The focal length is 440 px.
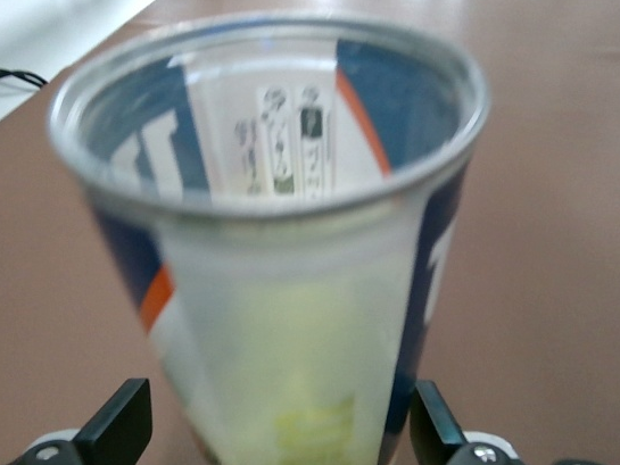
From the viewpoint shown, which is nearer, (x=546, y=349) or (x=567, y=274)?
(x=546, y=349)

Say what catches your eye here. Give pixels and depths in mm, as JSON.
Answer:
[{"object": "wall", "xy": [281, 420], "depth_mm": 120}]

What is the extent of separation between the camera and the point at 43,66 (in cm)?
61.7

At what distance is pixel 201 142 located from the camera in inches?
6.46

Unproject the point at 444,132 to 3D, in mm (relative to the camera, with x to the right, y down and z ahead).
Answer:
(48, -36, 159)

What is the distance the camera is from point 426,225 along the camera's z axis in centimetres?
12.8

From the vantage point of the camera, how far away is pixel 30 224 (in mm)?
363

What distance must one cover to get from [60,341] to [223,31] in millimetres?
226

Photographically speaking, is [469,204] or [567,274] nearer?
[567,274]

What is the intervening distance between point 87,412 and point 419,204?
227mm

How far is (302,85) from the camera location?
6.63 inches

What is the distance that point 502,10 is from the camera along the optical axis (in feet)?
2.903

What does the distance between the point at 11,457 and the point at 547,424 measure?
0.949 feet

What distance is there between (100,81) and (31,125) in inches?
17.18

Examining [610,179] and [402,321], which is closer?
[402,321]

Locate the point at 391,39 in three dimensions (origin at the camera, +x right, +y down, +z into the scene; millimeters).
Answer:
(30, -71, 161)

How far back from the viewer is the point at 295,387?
0.372 ft

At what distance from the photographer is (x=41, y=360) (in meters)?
0.268
